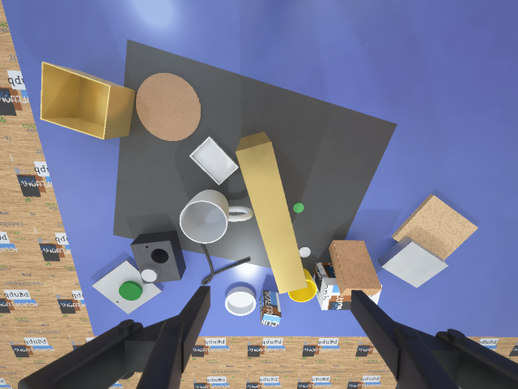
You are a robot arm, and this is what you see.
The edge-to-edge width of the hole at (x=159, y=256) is 1.3 inches.
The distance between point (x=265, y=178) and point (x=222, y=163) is 6.4 inches.
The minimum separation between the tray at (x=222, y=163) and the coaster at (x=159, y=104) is 0.9 inches.
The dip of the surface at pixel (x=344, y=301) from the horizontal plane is 0°.
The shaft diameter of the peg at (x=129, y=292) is 1.7 inches.
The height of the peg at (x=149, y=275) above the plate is 0.3 inches.
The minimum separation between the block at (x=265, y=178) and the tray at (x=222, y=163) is 0.7 inches.
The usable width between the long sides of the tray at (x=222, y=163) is 1.7 inches.
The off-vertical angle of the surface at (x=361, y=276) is 27°.
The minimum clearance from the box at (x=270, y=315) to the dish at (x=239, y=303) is 0.3 inches.
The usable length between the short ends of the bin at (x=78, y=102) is 3.1 inches.
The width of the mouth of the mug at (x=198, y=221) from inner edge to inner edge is 2.8 inches.
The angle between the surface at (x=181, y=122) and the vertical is 90°.
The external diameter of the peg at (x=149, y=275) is 1.1 inches.
